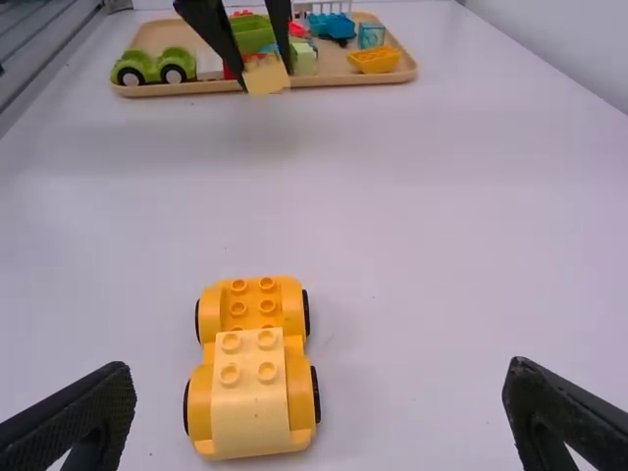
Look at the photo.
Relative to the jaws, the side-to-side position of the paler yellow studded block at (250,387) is 3 cm to the left.
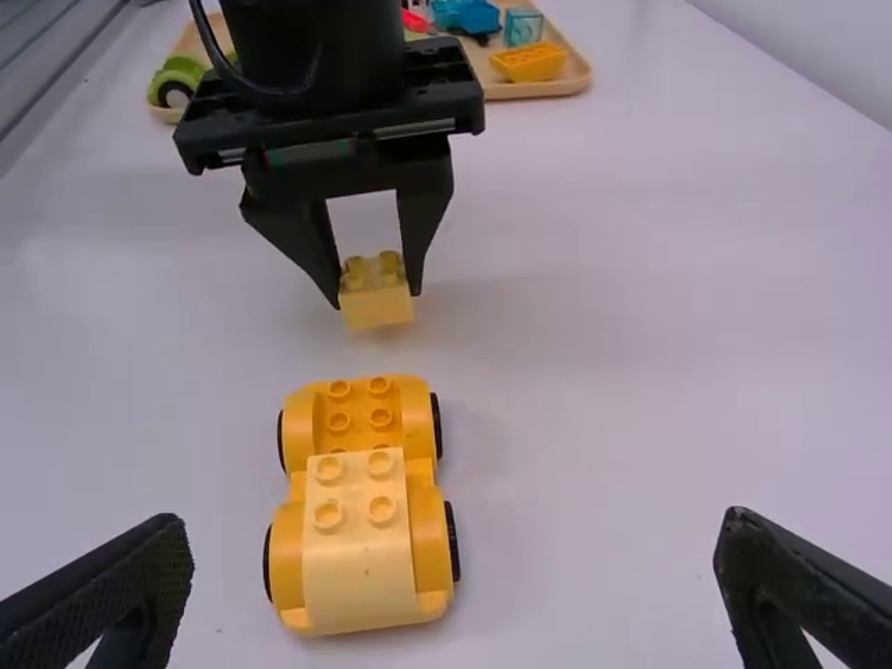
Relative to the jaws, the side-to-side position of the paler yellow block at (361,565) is 3 cm to the left.
